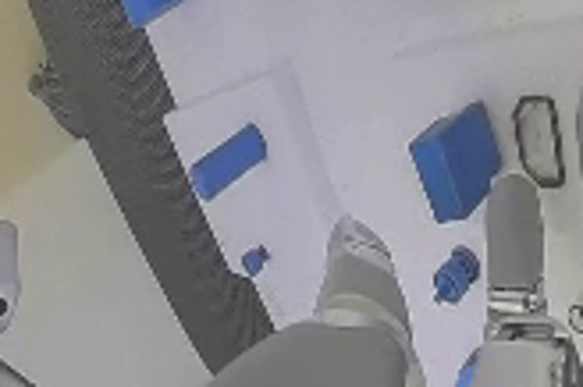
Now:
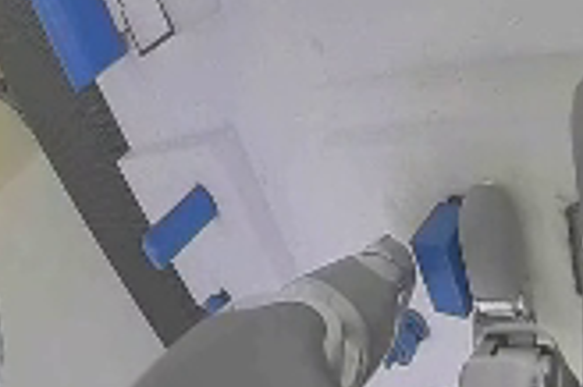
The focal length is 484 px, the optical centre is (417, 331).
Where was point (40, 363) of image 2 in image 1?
[61, 349]
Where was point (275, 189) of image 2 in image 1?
[330, 124]
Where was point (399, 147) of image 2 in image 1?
[470, 55]
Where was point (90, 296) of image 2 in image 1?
[115, 288]
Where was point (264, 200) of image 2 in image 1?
[317, 139]
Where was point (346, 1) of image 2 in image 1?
out of view
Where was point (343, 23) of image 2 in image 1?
out of view
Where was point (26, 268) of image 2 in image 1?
[54, 253]
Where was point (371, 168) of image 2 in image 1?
[437, 83]
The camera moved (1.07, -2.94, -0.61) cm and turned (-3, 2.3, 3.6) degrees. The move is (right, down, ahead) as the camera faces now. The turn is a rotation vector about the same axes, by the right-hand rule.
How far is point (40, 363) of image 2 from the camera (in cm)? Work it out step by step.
In image 1: (61, 349)
Lens distortion: too large to triangulate
Estimated depth ≈ 125.0 cm
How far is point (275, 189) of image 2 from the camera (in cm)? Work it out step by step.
In image 1: (330, 124)
Lens distortion: too large to triangulate
Estimated depth ≈ 19.6 cm
